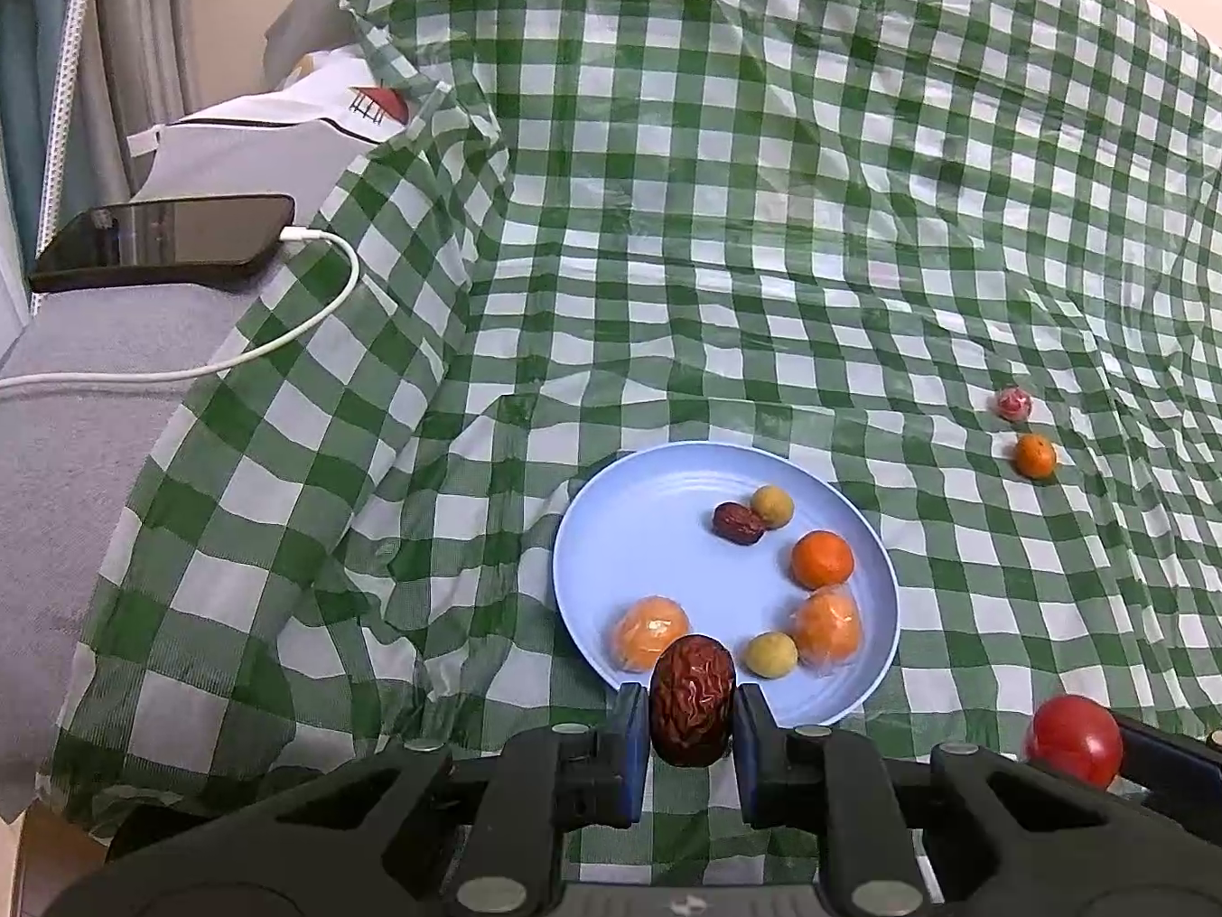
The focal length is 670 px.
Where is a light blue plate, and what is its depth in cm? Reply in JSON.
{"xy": [642, 528], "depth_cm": 40.1}
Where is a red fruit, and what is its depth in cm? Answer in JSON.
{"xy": [1073, 738], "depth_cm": 15.4}
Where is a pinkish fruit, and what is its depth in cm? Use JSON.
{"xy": [1014, 402], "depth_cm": 53.5}
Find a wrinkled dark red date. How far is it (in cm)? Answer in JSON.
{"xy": [694, 700], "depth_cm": 13.9}
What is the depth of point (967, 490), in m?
0.487
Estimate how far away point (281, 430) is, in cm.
27.6
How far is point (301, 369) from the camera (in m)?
0.300
